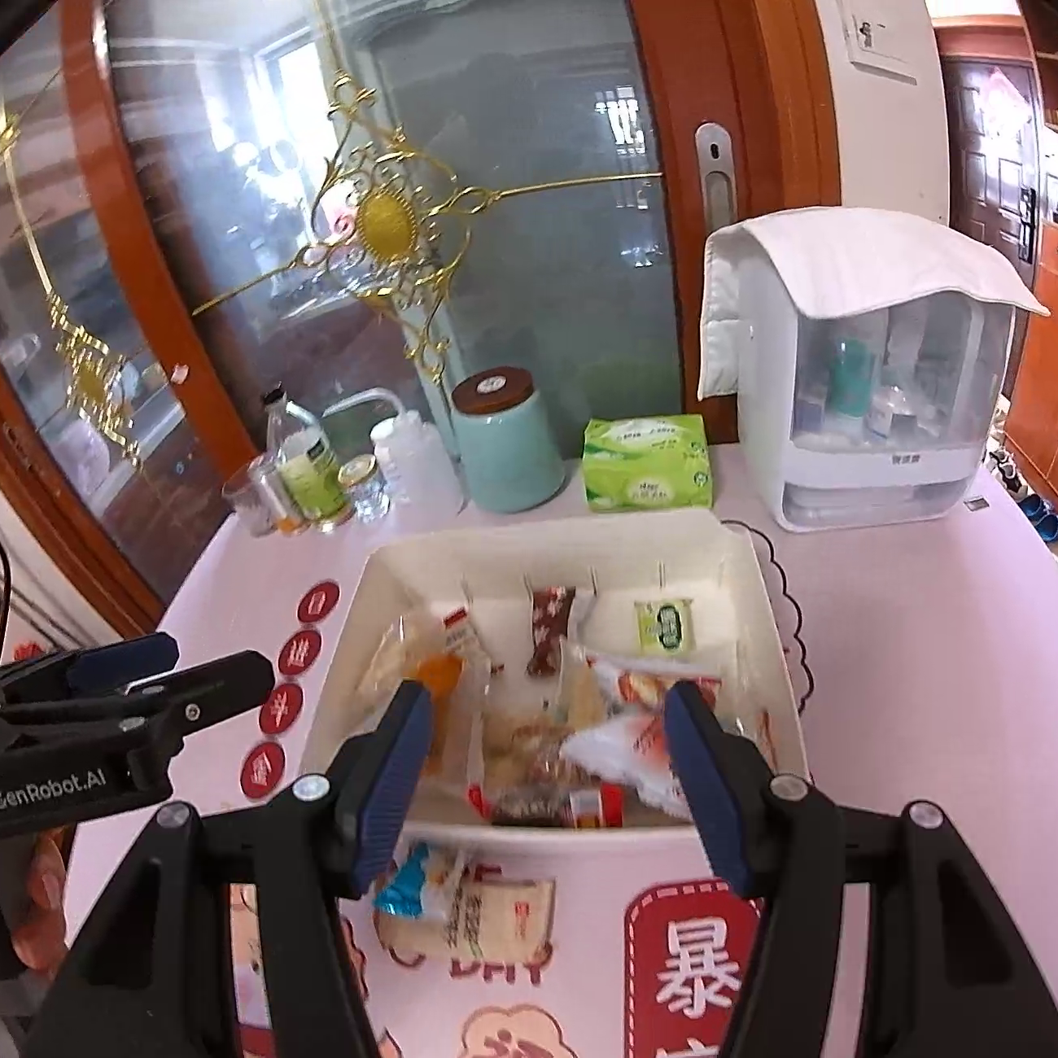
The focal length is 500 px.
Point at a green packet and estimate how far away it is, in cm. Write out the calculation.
Pixel: (638, 465)
Endpoints: (581, 466), (708, 460)
Span in pixels = sqrt((708 - 581)^2 + (466 - 460)^2) = 127 px
Actual span: about 12.4 cm
Depth = focal length * actual span / span in pixels = 500 * 12.4 / 127 = 48.8 cm
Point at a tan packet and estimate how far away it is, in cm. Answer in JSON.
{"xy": [498, 920], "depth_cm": 25.5}
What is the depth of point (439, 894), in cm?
24.7
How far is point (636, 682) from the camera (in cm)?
28.7
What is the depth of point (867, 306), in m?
0.256
